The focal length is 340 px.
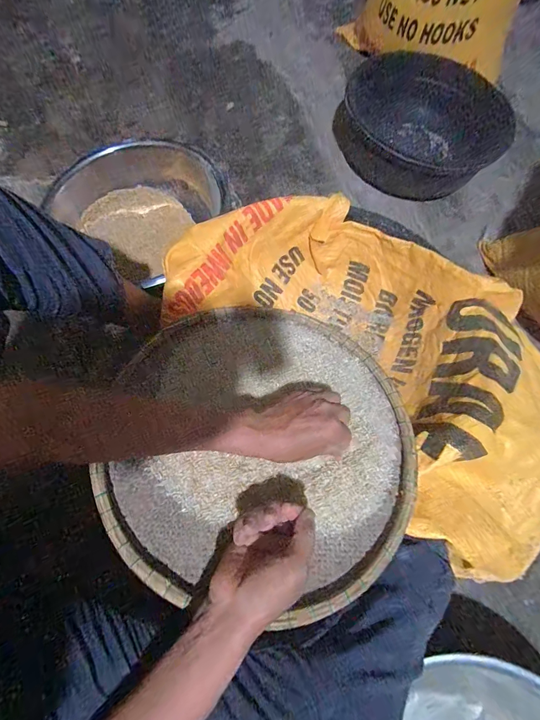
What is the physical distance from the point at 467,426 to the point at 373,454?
12.6 cm

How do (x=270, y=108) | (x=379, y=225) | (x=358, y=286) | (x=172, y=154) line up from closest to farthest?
(x=379, y=225) < (x=358, y=286) < (x=172, y=154) < (x=270, y=108)

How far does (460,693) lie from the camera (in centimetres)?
47.5

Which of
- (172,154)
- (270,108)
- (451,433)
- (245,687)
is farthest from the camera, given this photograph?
(270,108)

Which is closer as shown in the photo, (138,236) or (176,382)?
(176,382)

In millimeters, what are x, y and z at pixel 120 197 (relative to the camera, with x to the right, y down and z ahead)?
(-359, -392, 822)

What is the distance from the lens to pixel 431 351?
1.870 feet

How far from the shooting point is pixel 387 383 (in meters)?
0.489

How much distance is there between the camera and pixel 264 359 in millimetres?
500

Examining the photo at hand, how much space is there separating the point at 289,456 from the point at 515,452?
333mm

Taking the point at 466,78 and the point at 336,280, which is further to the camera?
the point at 466,78

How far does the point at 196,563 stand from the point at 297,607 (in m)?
0.114

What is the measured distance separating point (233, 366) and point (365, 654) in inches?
13.71

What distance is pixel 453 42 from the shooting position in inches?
35.24

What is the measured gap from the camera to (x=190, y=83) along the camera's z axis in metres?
1.114

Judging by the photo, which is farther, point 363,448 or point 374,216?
point 374,216

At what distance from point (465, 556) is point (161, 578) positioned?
35.5cm

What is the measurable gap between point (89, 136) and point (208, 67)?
1.463 feet

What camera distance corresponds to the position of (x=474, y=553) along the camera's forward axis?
414 mm

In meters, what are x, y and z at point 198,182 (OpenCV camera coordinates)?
(-0.172, -0.431, 0.828)

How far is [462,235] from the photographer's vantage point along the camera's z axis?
82.0 cm

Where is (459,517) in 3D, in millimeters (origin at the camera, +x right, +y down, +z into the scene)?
(240, 199, 432)

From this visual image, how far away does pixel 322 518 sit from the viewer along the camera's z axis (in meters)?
0.403
